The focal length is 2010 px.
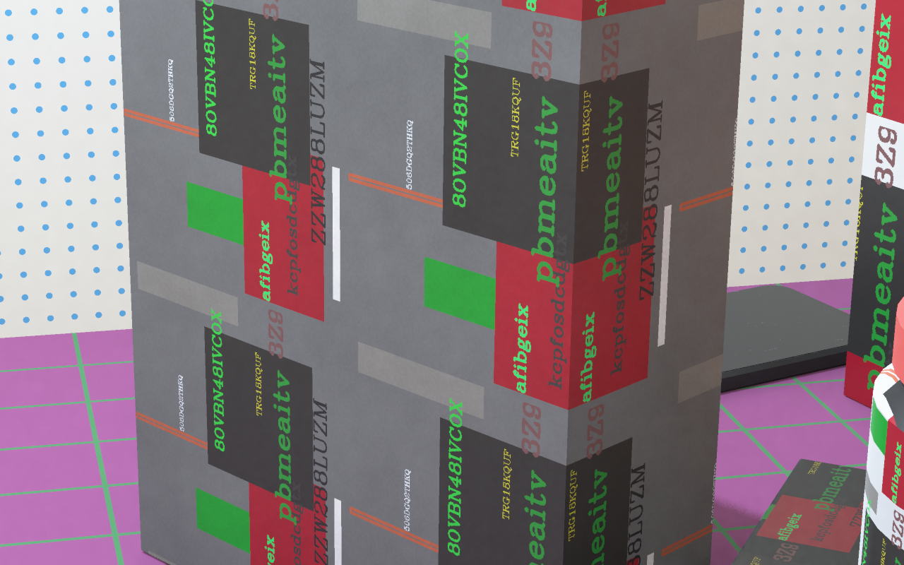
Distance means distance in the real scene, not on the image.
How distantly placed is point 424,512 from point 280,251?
0.08 meters

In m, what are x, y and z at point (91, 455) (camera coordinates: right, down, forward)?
(-0.123, 0.059, 0.688)

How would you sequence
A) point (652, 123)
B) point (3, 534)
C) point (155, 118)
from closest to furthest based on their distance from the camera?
point (652, 123), point (155, 118), point (3, 534)

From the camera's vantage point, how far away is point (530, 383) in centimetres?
48.5

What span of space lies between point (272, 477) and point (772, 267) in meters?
0.71

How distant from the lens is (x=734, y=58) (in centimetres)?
49.3

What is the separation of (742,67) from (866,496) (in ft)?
2.53

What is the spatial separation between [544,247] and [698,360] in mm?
65

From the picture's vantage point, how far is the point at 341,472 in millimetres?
543

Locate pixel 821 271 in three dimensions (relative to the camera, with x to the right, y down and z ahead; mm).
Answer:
(227, -7, 1239)

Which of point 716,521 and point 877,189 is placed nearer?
point 716,521

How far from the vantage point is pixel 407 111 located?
49.3 centimetres

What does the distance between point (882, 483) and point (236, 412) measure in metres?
0.21

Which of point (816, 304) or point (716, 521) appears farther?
point (816, 304)

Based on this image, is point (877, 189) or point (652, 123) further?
point (877, 189)

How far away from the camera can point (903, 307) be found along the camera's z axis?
42.5 cm

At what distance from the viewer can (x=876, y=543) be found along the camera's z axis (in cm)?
42.6

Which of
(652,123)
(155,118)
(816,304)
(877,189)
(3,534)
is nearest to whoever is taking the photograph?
(652,123)

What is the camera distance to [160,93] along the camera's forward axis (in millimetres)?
561

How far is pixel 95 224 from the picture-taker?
1118 mm

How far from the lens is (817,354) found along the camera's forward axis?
77.0 centimetres

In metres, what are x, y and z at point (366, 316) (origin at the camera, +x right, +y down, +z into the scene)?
(-0.022, 0.009, 0.521)

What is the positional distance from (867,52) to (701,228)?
2.408ft
